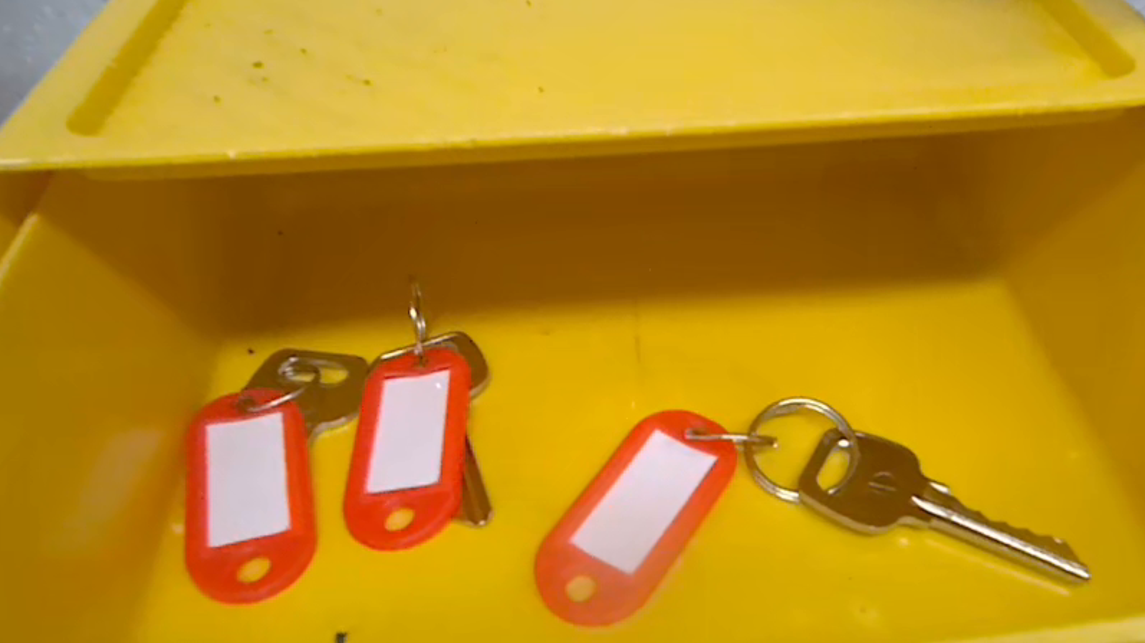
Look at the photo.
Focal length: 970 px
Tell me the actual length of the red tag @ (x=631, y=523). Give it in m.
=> 0.046m
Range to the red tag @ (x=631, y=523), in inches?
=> 6.7in
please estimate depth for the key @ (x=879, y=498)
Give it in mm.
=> 173mm
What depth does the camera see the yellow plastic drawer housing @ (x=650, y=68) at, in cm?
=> 16.1cm
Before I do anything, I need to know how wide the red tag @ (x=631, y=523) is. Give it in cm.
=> 2.0cm
